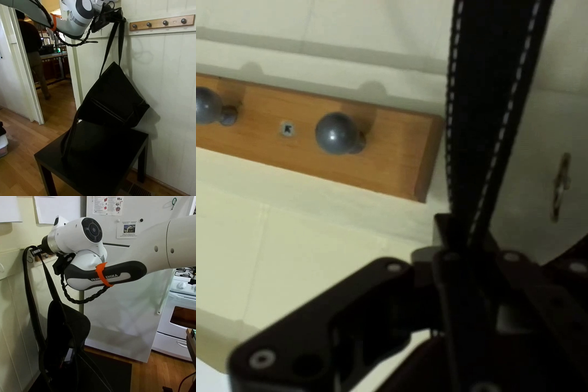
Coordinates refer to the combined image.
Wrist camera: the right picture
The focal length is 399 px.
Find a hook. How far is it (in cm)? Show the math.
Position in the image: (560, 188)
Endpoints: (554, 222), (567, 153)
Apparent size = √((567 - 554)² + (222 - 153)²) = 70 px
True size ≈ 3.2 cm
Distance from the camera = focal length · true size / apparent size = 399 · 3.2 / 70 = 18.2 cm
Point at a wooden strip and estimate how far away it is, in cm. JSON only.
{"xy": [266, 126], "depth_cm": 22.3}
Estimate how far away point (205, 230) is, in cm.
26.7
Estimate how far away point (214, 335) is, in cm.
26.1
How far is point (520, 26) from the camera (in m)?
0.113
